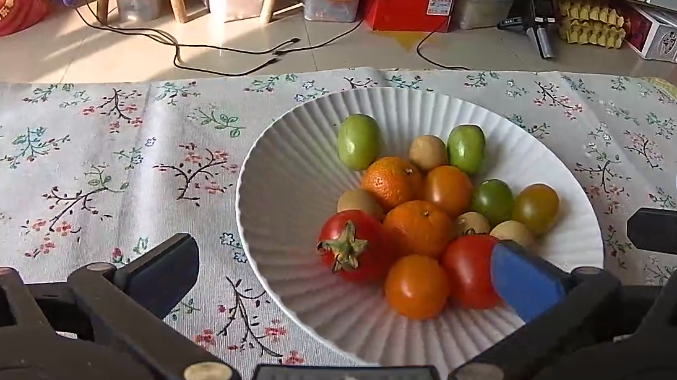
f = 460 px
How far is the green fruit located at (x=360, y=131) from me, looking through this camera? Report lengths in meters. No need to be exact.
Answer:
0.27 meters
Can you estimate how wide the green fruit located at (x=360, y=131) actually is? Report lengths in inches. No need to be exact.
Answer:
1 inch
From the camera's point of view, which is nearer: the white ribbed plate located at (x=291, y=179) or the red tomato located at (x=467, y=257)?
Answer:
the red tomato
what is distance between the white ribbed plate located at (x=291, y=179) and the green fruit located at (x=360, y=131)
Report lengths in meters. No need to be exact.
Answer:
0.05 meters
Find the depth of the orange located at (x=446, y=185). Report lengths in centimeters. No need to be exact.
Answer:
27 centimeters
